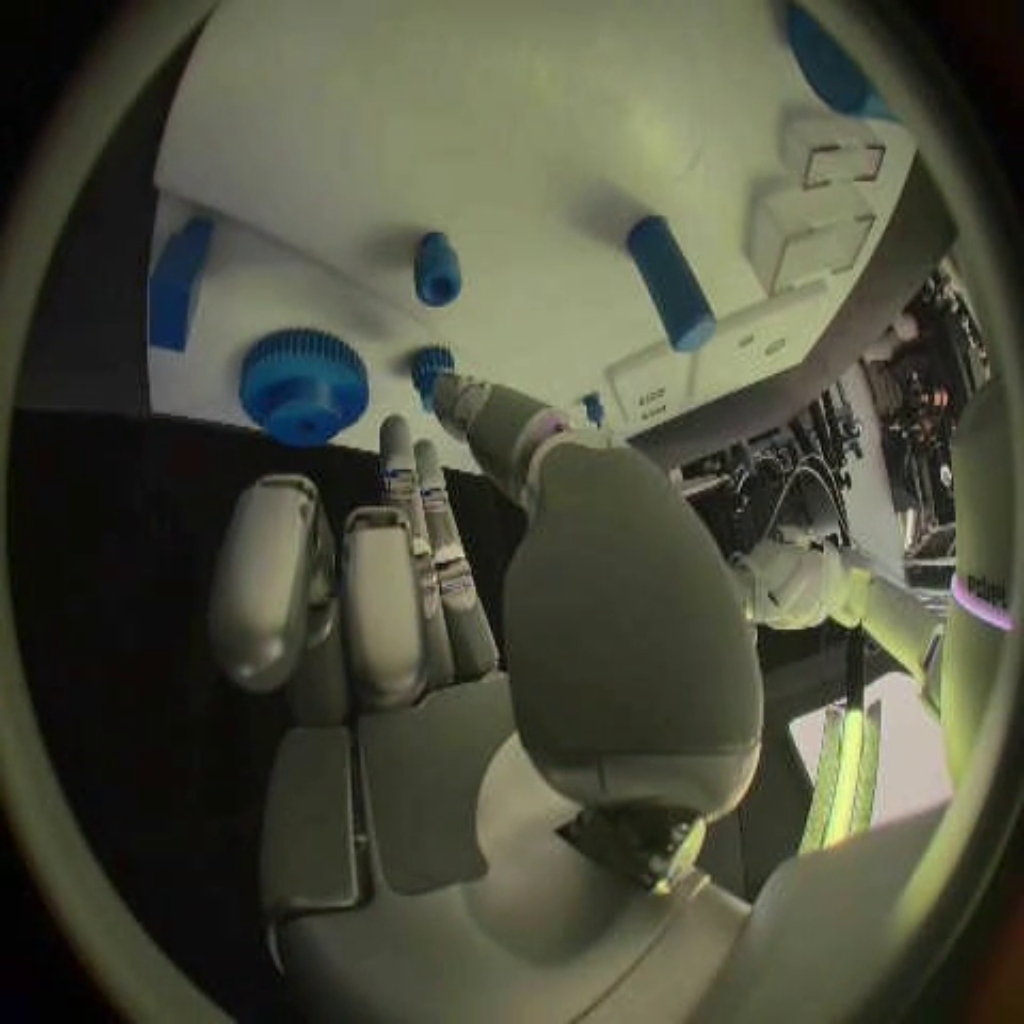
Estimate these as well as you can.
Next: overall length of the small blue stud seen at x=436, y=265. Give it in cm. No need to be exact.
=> ~2 cm
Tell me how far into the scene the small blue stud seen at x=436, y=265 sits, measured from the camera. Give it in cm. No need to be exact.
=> ~6 cm
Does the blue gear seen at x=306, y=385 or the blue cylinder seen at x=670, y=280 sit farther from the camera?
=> The blue gear
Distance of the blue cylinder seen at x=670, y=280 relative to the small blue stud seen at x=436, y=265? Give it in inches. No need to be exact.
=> ~3 in
